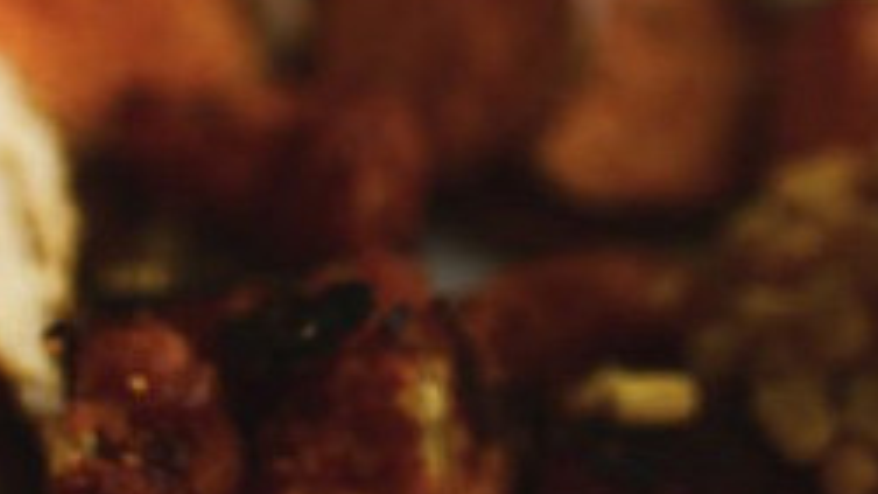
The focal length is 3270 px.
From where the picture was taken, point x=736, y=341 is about 43.1 centimetres away.
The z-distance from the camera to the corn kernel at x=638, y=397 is 41.8 centimetres.
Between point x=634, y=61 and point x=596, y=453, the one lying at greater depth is point x=634, y=61.
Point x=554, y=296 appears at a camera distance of 44.2 centimetres.
